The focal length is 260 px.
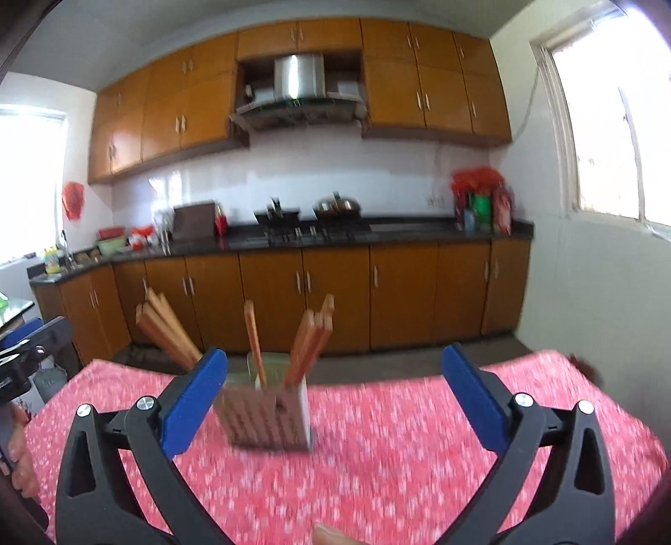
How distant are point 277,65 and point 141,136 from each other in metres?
1.201

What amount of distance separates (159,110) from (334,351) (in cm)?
225.7

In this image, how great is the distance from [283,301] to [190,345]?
129.0 centimetres

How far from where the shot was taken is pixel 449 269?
58.66 inches

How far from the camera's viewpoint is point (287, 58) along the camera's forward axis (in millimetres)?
1359

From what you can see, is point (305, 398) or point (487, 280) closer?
point (305, 398)

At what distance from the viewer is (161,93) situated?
1.329m

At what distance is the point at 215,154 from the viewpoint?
6.050 ft

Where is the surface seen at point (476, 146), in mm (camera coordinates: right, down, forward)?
(1203, -1071, 1783)

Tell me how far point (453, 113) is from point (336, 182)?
3.433ft

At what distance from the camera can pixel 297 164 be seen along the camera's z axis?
1876 mm

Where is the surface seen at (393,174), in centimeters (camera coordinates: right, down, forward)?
(45.9, -77.2, 189.8)

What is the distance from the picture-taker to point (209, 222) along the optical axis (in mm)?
1910

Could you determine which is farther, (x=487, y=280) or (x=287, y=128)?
(x=287, y=128)

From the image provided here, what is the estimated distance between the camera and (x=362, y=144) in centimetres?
184.2

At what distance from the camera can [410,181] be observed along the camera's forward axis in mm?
1910

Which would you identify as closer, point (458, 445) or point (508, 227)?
point (458, 445)

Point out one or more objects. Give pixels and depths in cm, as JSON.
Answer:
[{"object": "holder", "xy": [269, 418], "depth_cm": 29.6}]
